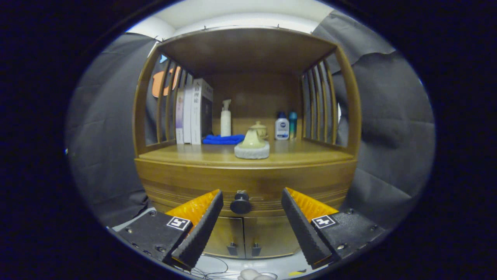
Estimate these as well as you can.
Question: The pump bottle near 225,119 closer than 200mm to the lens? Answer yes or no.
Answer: no

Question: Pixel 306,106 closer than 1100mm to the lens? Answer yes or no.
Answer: yes

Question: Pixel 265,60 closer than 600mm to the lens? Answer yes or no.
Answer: yes

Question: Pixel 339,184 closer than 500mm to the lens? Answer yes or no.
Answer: yes

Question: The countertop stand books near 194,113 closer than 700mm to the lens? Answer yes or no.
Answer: yes

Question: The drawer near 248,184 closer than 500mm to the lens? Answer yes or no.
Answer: yes

